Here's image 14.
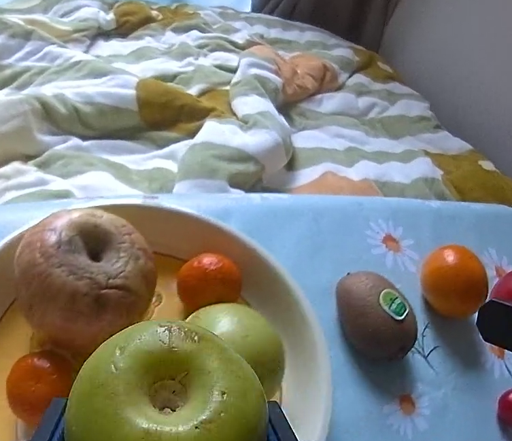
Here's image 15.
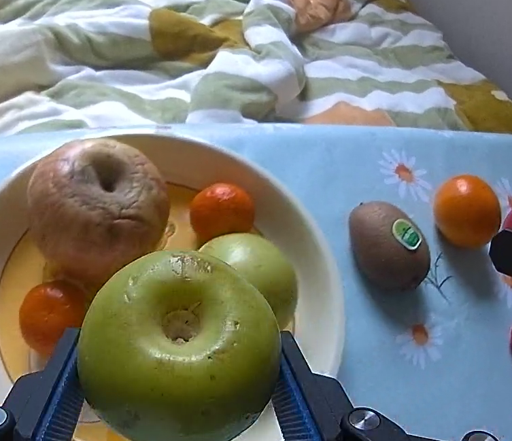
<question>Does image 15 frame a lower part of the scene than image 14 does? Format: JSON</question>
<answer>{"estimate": "yes"}</answer>
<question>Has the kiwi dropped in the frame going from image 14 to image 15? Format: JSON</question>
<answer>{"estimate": "no"}</answer>
